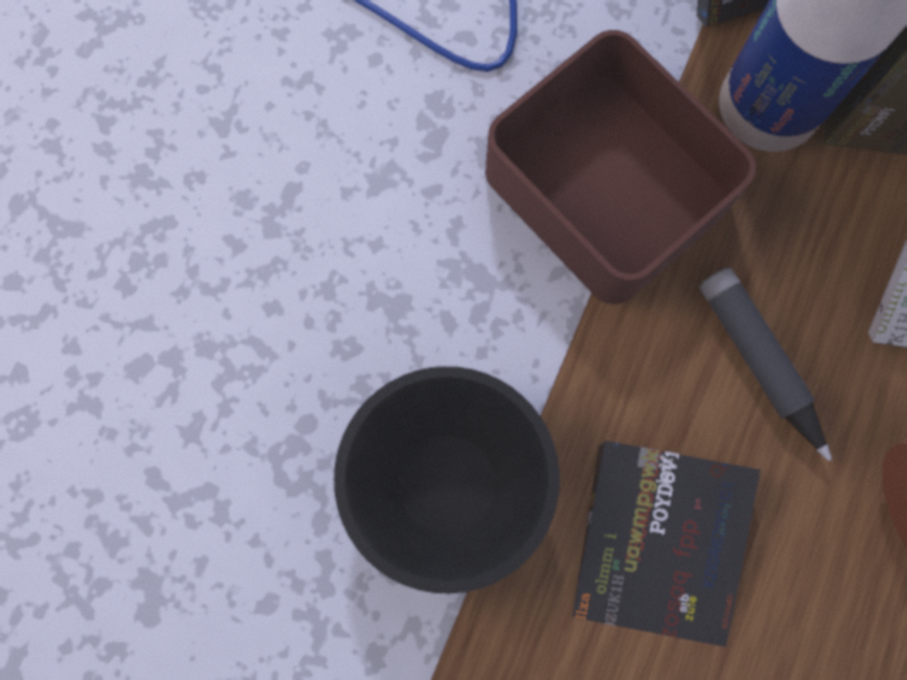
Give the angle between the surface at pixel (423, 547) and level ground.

54°.

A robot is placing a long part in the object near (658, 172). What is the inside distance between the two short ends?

8.2 centimetres.

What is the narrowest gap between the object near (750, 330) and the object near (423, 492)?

9.2 centimetres.

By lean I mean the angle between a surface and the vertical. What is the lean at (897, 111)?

0°.

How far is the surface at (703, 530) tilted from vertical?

75°.

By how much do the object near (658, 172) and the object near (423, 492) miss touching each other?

5.8 centimetres.

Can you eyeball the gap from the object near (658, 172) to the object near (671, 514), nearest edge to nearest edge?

5.9 centimetres.

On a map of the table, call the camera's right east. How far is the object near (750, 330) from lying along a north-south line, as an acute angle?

29°.

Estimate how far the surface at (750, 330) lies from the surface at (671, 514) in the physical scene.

8.0 centimetres.

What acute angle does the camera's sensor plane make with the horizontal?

13°.

